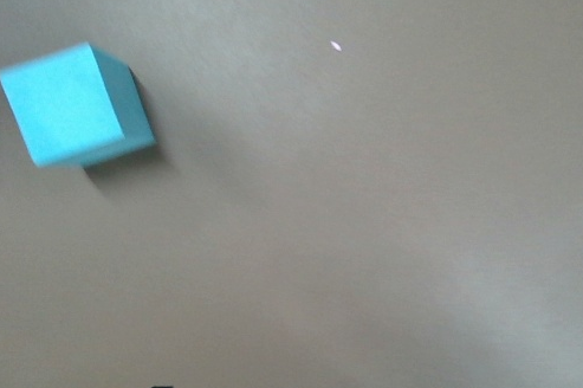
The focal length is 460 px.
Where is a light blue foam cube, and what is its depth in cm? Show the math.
Location: (73, 99)
Edge pixels: (18, 126), (135, 86)
Span in the image = √((135 − 18)² + (126 − 86)²) = 124 px
True span ≈ 8.1 cm
Depth = focal length × true span / span in the image = 460 × 8.1 / 124 = 30.0 cm
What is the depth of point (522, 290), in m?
0.38
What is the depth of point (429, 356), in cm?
38.2
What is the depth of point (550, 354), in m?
0.39
